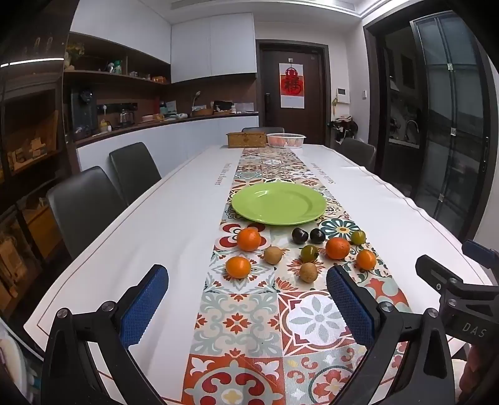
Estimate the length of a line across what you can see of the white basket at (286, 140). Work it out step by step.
Physical span ≈ 24.4 cm
Edge pixels: (267, 141), (304, 140)
Span in pixels = √((304 - 267)² + (141 - 140)²) = 37 px
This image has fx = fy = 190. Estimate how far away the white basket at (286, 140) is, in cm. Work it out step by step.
Depth = focal length × physical span / span in pixels = 190 × 24.4 / 37 = 125.3 cm
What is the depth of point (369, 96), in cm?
153.0
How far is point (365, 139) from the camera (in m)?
1.805
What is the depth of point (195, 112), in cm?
208.7
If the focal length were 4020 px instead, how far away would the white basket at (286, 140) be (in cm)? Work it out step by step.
Depth = focal length × physical span / span in pixels = 4020 × 24.4 / 37 = 2651.0 cm
